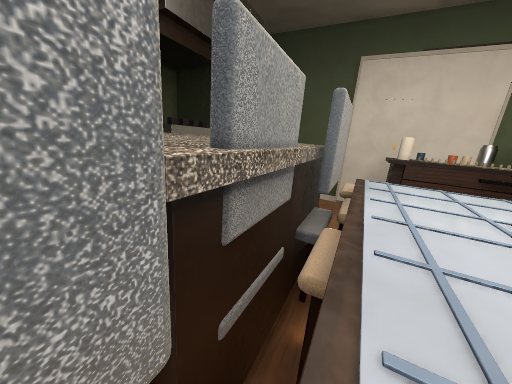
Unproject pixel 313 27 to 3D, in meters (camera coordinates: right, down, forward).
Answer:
(0.903, -2.584, 3.245)

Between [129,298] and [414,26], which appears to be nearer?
[129,298]

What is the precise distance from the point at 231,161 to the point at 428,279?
1.313 ft

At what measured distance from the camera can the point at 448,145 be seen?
8.910 feet

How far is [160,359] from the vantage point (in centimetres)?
22.5

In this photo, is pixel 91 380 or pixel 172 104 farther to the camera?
pixel 172 104

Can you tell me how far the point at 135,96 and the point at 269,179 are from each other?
533 millimetres

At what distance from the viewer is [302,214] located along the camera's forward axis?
1.27 m

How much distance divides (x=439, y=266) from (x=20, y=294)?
0.57 metres

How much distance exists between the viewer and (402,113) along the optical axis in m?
2.87

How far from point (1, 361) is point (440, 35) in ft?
13.42

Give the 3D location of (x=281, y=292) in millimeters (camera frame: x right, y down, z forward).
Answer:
(143, 565, 1161)

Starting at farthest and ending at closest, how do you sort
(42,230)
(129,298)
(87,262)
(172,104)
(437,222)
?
(172,104) → (437,222) → (129,298) → (87,262) → (42,230)

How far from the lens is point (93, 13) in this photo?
12.0 cm

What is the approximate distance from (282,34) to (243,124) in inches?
154.97

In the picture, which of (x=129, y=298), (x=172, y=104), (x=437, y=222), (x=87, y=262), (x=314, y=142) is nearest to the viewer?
(x=87, y=262)

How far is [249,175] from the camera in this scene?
454mm

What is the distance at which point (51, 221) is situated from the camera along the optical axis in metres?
0.12

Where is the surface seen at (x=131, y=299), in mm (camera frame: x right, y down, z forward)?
(-107, 93, 178)

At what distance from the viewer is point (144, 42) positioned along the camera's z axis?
5.81 inches

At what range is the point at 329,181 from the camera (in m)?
1.06

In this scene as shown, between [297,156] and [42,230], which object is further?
[297,156]

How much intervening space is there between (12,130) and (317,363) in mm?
299
